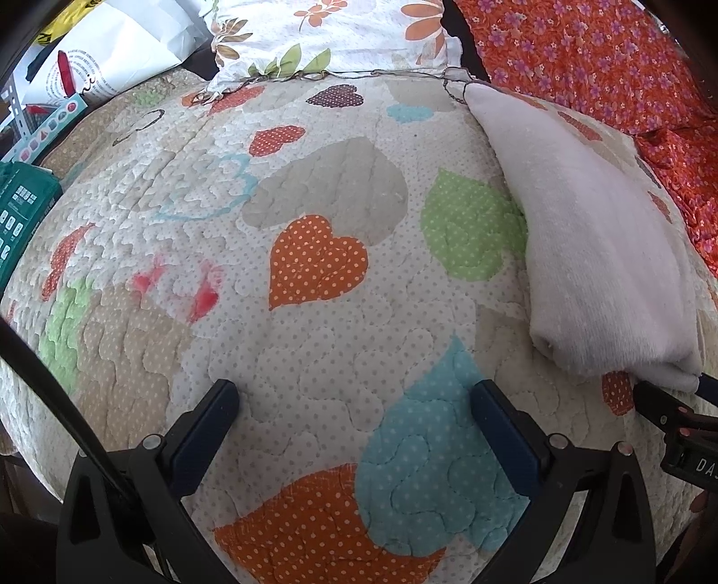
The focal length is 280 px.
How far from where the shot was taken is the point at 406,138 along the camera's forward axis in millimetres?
207

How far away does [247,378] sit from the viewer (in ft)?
0.358

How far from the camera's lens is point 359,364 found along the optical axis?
112mm

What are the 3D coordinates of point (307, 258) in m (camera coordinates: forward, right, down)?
(0.142, -0.025, -0.022)

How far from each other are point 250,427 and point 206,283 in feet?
0.266

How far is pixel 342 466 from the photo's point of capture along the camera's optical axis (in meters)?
0.091

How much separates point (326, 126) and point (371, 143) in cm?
6.1

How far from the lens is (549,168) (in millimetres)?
105

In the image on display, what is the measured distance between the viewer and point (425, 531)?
0.076 meters

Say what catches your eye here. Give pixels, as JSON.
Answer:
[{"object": "folded pale garment", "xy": [597, 251]}]

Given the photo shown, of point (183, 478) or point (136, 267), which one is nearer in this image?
point (183, 478)

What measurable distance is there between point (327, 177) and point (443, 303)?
121 millimetres

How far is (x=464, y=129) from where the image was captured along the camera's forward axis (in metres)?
0.214

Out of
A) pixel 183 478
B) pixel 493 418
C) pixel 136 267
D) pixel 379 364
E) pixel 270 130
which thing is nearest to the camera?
pixel 183 478

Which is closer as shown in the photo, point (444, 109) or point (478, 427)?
point (478, 427)

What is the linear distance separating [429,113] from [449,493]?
0.314 m

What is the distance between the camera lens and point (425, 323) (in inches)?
4.70

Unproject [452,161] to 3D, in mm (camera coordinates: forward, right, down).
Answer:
(184, 75, -107)
